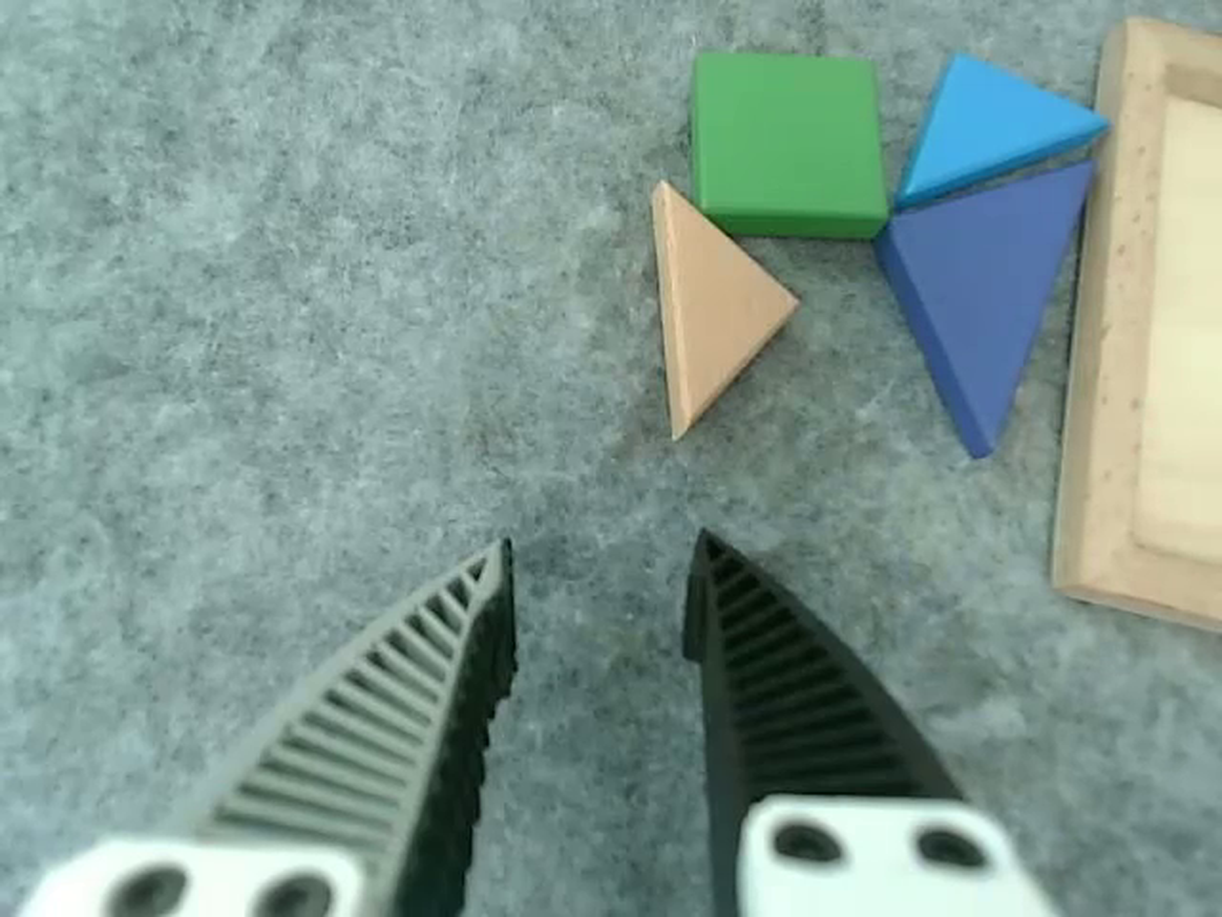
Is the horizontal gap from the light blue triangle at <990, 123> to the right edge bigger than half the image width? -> No.
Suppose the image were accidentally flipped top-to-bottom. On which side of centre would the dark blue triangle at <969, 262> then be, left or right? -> Right.
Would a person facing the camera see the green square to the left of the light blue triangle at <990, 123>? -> No.
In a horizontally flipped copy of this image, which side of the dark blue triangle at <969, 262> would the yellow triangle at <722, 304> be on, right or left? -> Right.
